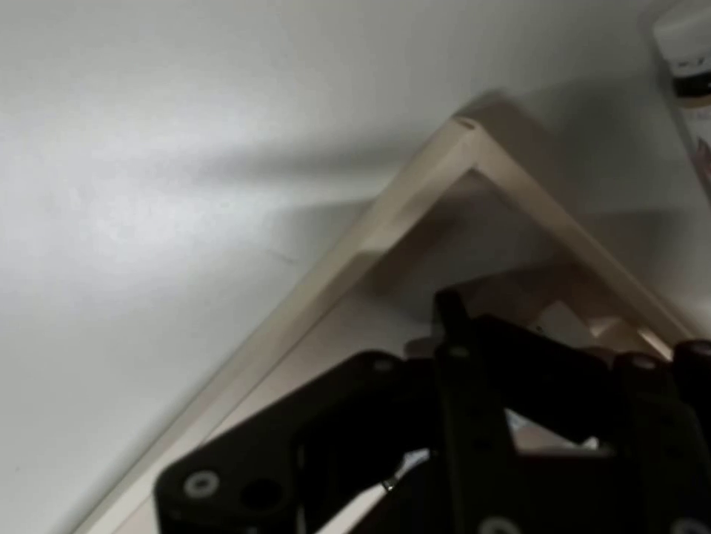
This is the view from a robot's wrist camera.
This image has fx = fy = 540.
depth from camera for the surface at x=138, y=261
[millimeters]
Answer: 162 mm
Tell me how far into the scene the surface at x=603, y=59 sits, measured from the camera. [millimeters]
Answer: 146 mm
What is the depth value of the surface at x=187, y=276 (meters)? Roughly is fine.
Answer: 0.16 m
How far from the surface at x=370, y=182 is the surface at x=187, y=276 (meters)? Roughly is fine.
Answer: 0.06 m
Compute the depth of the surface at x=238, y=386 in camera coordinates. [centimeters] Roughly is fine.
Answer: 17 cm
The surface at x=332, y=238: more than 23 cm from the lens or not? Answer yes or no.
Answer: No
